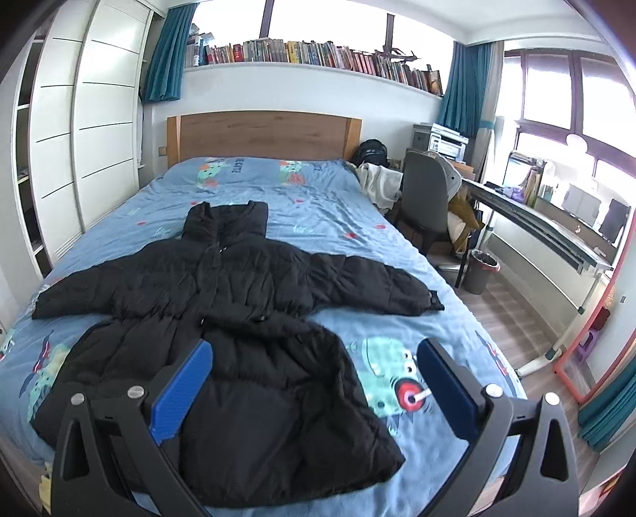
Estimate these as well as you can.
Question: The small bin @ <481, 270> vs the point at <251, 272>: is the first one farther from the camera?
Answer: yep

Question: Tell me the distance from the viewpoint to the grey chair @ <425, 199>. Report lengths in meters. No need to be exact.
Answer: 1.35 meters

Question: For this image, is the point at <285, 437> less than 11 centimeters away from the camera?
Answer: nope

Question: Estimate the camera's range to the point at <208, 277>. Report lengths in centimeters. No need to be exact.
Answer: 58 centimeters

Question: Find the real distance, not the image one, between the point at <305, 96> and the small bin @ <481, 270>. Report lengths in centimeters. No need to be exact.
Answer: 187 centimeters

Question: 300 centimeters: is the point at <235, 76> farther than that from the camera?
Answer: nope

